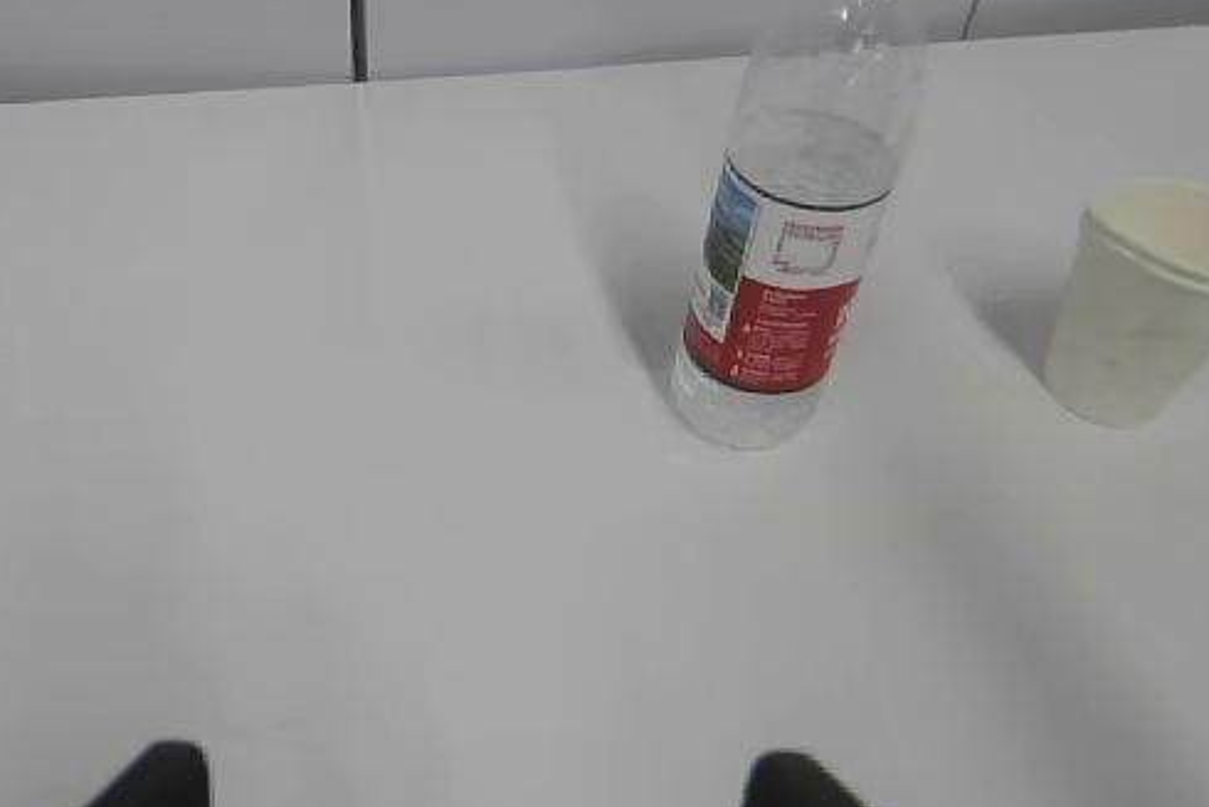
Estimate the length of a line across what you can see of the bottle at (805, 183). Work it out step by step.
Actual size ≈ 5.7 cm
Edges: (725, 163), (885, 203)
Size in the image = √((885 - 725)² + (203 - 163)²) = 165 px
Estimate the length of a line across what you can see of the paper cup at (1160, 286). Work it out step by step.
Actual size ≈ 9.9 cm
Edges: (1124, 424), (1188, 184)
Size in the image = √((1188 - 1124)² + (424 - 184)²) = 248 px
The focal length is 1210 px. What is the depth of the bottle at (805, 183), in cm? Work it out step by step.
Distance from the camera = focal length · actual size / size in the image = 1210 · 5.7 / 165 = 41.8 cm
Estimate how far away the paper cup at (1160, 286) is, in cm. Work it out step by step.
Distance from the camera = focal length · actual size / size in the image = 1210 · 9.9 / 248 = 48.3 cm
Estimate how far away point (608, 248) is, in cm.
59.9
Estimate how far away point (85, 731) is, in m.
0.399
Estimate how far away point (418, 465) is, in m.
0.490
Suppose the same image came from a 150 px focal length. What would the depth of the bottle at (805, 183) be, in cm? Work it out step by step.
Distance from the camera = focal length · actual size / size in the image = 150 · 5.7 / 165 = 5.2 cm
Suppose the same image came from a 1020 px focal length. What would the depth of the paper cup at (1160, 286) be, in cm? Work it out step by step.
Distance from the camera = focal length · actual size / size in the image = 1020 · 9.9 / 248 = 40.7 cm
